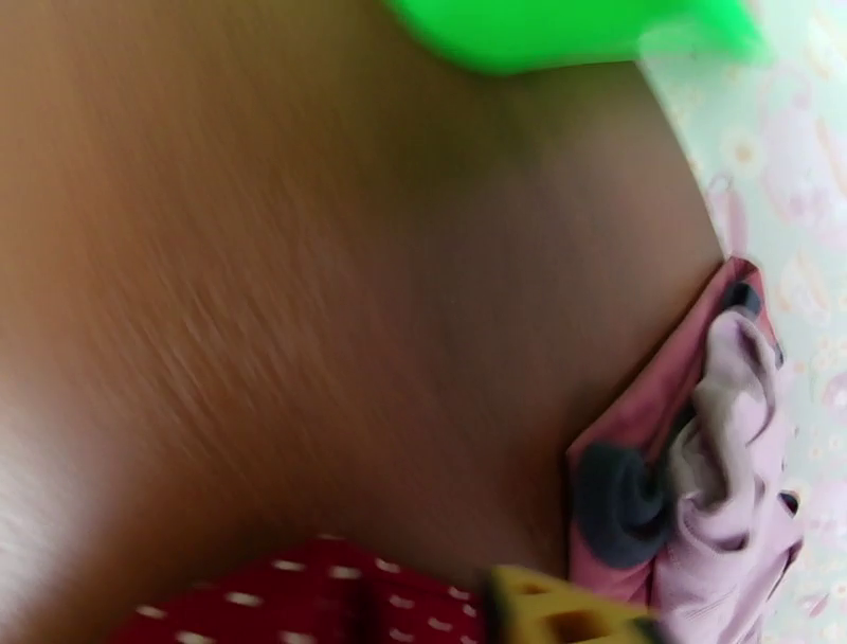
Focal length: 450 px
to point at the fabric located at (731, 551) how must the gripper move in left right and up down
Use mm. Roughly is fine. 122 mm to the right; 40 mm down
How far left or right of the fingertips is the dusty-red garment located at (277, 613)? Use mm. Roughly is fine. 26 mm to the left
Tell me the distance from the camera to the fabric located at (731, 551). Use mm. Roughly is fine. Approximately 124 mm
